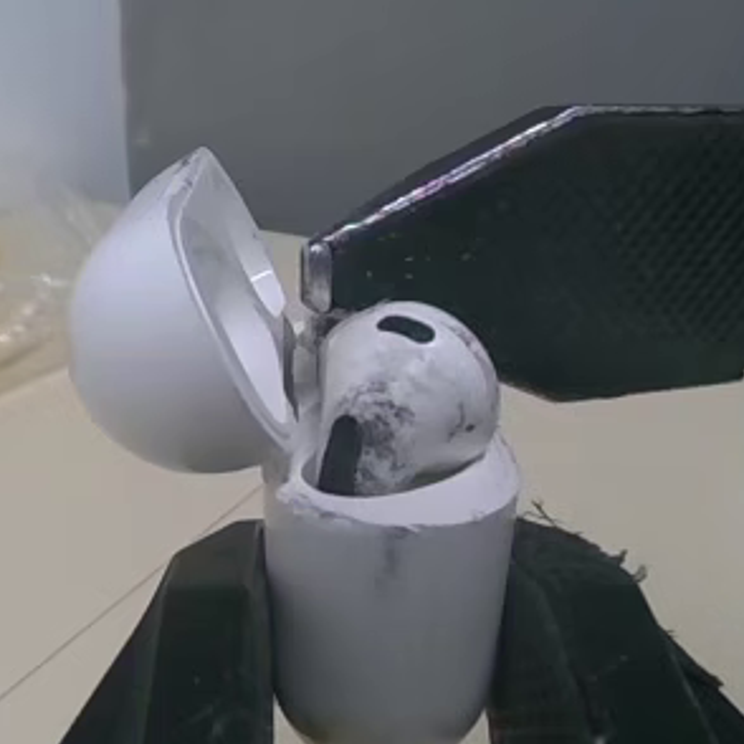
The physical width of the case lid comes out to 18 millimeters.
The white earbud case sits 73 millimeters from the camera.
